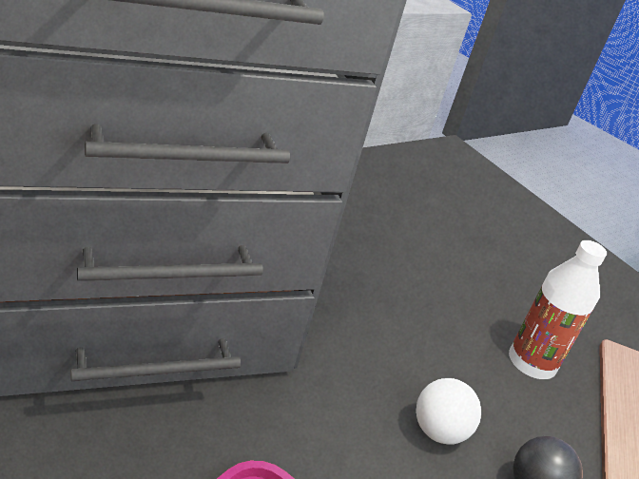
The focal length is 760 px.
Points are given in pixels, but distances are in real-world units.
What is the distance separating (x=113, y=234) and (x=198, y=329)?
144 millimetres

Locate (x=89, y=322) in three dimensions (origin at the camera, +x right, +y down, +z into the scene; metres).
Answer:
(-0.205, 0.074, 0.681)

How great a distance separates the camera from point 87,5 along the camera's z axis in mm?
511

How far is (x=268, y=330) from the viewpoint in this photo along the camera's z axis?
76.0 cm

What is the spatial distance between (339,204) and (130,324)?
22.1cm

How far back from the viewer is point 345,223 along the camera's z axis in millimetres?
1086

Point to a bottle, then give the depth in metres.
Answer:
[558,313], 0.852 metres

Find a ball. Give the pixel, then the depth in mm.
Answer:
(448,411), 748 mm

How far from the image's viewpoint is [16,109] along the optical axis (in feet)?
1.773

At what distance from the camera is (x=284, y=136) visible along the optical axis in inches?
24.59

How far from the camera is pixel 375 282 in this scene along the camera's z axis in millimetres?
988

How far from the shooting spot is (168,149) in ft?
1.836

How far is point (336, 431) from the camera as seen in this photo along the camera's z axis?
768 mm

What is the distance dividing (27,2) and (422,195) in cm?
79.6

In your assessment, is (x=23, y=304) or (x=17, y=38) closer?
(x=17, y=38)

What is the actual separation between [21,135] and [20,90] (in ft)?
0.117

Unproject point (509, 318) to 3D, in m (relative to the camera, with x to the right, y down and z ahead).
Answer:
(0.250, 0.105, 0.991)
